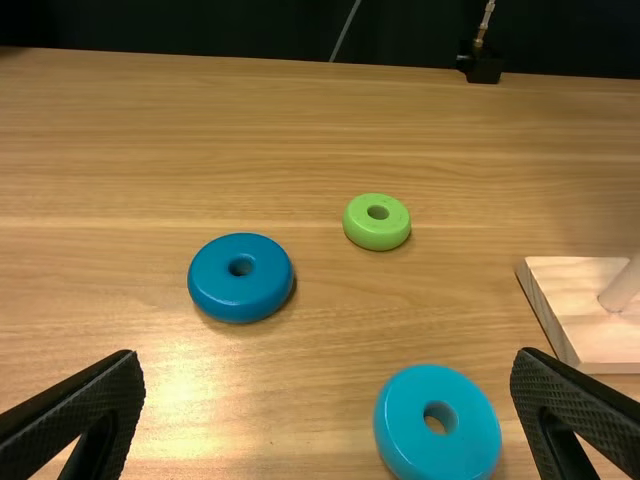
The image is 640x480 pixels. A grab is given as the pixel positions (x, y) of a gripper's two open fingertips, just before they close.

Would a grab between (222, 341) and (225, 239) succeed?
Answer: Yes

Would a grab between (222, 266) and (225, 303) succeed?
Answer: No

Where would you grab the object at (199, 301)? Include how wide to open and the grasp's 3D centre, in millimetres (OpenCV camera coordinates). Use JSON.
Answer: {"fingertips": [[172, 292], [306, 275]], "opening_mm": 87, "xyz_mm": [-54, 30, 258]}

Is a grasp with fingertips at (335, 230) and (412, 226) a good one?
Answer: Yes

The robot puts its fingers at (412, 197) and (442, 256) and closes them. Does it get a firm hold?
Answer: No

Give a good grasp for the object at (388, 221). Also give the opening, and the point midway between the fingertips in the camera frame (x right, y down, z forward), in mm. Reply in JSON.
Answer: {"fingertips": [[330, 218], [422, 238]], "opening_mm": 73, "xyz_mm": [41, -8, 307]}

